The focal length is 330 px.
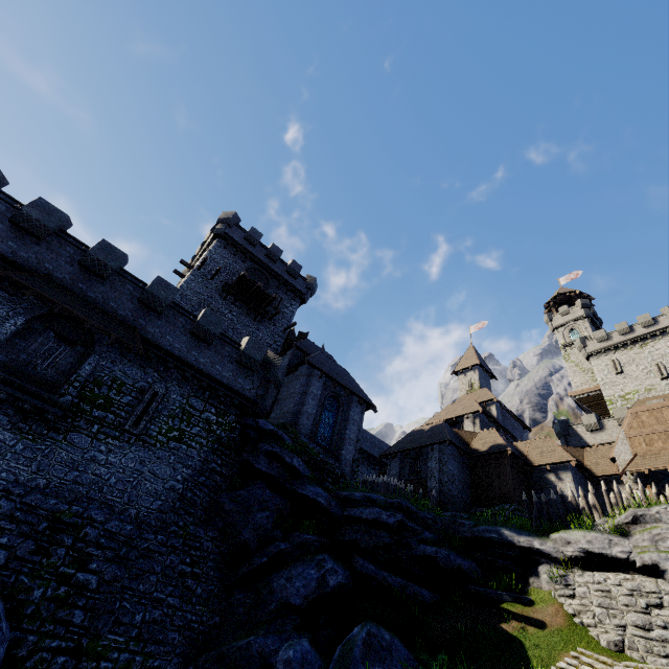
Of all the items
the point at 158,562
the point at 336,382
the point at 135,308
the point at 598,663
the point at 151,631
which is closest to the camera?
the point at 598,663

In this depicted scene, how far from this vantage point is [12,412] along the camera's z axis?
12953 mm

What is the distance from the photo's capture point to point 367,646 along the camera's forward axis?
423 inches

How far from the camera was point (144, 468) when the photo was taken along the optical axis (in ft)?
49.3

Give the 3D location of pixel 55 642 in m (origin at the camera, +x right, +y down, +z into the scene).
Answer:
(-8.96, 9.90, 10.76)

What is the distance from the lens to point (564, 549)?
14.8 metres

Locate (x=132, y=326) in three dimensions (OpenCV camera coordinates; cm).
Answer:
(-1014, -39, 1677)

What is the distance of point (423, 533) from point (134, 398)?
1536 cm

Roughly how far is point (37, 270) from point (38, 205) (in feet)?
10.7

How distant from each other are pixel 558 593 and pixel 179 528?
53.7 feet

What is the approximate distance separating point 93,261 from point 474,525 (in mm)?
23299

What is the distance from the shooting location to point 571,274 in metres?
64.6

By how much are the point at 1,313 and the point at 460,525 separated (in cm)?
2343

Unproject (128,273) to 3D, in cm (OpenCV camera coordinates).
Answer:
(-1096, -325, 1777)

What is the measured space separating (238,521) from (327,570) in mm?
4694

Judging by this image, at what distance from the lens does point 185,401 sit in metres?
17.4

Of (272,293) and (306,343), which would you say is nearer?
(306,343)

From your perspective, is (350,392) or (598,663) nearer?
(598,663)

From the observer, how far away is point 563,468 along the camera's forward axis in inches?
953

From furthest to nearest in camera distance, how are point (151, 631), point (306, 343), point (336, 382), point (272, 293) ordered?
point (272, 293) > point (306, 343) > point (336, 382) > point (151, 631)

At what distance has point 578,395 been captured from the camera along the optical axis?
4834 cm

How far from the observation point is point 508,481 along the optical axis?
77.0ft

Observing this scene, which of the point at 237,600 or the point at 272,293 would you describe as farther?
the point at 272,293
